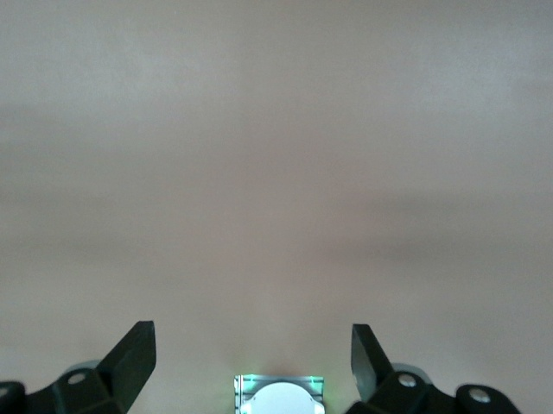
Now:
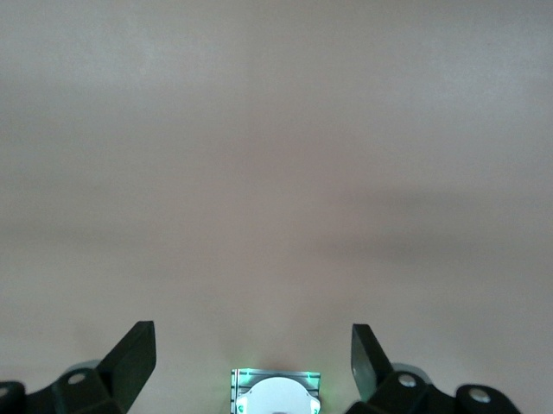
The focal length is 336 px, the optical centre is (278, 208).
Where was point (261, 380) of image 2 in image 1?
[264, 386]
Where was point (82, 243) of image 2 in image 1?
[85, 254]
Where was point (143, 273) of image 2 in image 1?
[145, 282]
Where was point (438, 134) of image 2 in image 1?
[430, 136]
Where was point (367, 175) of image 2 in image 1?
[362, 179]
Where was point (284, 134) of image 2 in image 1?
[279, 142]
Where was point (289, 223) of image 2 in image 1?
[287, 228]
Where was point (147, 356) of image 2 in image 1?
on the gripper
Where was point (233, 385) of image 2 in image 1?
[237, 391]
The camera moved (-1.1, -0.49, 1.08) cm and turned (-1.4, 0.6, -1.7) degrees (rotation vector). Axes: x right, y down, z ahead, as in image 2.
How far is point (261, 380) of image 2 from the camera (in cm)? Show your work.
In image 1: (264, 386)
Lens distortion: small
Corrected for the turn = (264, 386) rotated by (1.4, -0.6, 1.7) degrees = (256, 375)
Disparity in x = 256 - 261 = -5 px, too small to triangulate
Depth by eye ~ 74.1 cm
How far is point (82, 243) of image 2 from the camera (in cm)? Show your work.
In image 1: (85, 254)
Lens distortion: small
Corrected for the turn = (85, 254) rotated by (1.4, -0.6, 1.7) degrees = (80, 240)
Disparity in y = 240 - 243 = -3 px, too small to triangulate
Depth by eye ~ 64.0 cm
